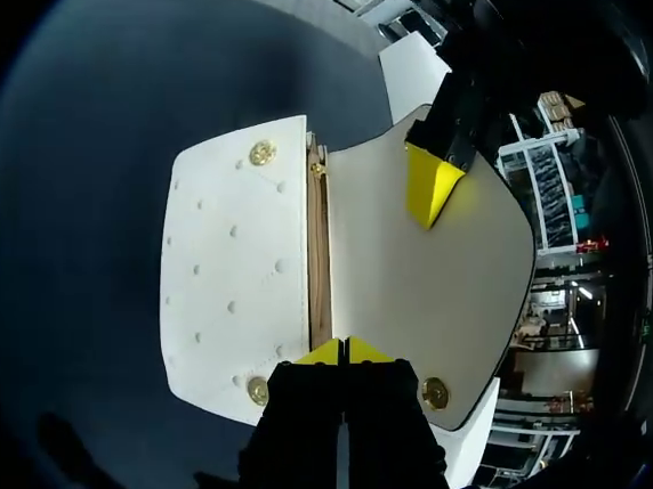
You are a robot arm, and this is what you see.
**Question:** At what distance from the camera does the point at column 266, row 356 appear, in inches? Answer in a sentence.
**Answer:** It's about 5.1 inches away.

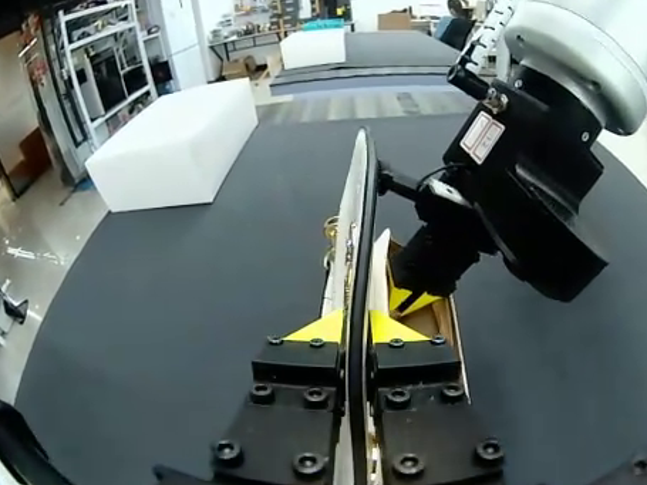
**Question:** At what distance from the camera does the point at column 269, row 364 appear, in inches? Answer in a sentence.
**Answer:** It's about 3.2 inches away.

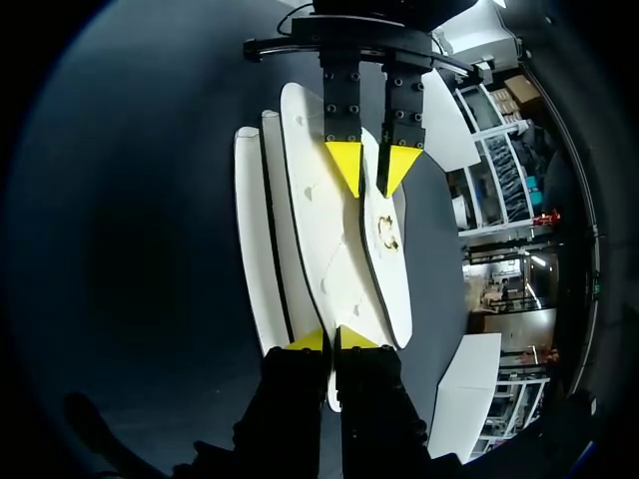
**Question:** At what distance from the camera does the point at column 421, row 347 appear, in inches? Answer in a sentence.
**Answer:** It's about 12.2 inches away.

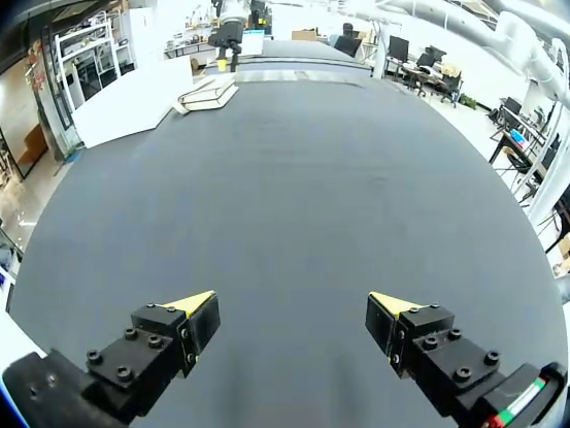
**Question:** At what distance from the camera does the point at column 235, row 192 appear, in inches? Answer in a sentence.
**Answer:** It's about 13.2 inches away.

